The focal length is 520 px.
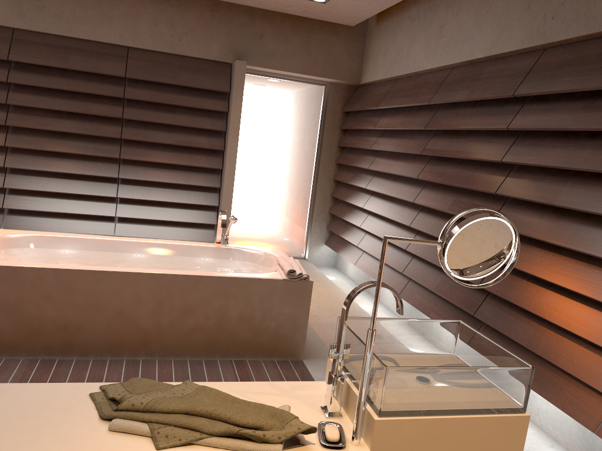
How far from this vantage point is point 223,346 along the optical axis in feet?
9.93

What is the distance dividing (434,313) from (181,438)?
279 cm

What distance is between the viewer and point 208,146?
16.9 feet

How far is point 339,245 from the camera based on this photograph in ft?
18.5

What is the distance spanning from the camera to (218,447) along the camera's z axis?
1.14m

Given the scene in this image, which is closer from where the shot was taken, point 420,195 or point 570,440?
point 570,440

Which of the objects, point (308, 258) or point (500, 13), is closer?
point (500, 13)

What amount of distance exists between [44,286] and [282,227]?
338 cm

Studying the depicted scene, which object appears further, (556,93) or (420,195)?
(420,195)

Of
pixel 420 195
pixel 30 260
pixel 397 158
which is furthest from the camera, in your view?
pixel 397 158

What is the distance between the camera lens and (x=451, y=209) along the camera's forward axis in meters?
3.54

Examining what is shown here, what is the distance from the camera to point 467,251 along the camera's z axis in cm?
117

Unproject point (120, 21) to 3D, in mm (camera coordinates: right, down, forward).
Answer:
(-1668, -1891, 4826)

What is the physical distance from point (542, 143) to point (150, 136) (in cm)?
355

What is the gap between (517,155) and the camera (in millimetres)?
2942

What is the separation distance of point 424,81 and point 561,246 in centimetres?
212

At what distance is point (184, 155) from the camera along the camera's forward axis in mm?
5160

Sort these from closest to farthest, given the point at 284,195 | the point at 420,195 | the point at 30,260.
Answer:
the point at 30,260
the point at 420,195
the point at 284,195

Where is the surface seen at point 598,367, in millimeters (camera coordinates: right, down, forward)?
(1337, 637, 2341)

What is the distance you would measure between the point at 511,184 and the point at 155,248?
7.67 ft

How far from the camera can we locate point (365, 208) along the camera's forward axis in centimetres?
493

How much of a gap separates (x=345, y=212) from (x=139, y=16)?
9.07 ft

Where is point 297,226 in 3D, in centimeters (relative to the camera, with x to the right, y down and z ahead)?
(-4, 1, 593)
